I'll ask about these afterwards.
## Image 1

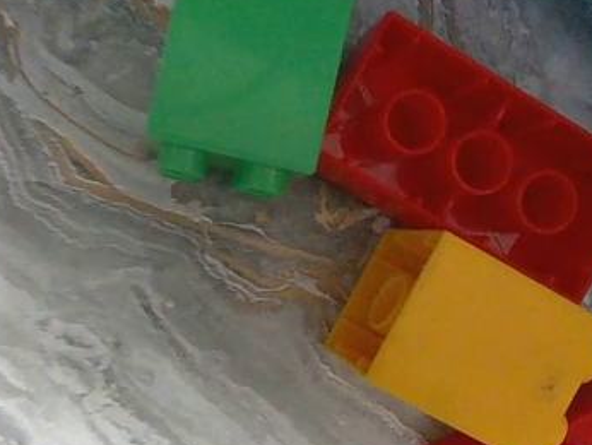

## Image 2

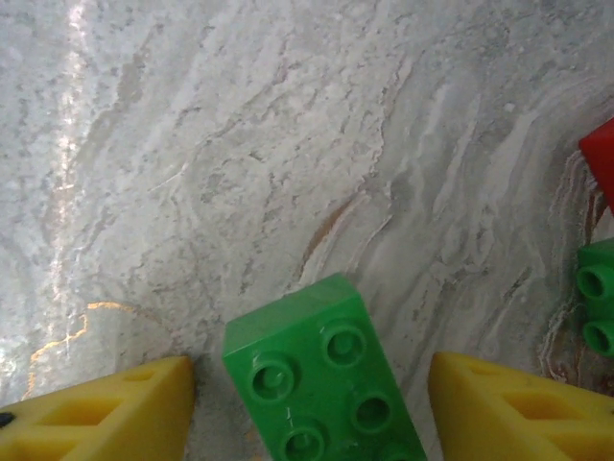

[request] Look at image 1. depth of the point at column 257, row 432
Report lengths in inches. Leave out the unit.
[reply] 6.0
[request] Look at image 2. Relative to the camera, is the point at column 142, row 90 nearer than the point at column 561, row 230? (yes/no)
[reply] Yes
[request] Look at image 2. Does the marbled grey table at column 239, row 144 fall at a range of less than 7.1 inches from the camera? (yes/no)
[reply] Yes
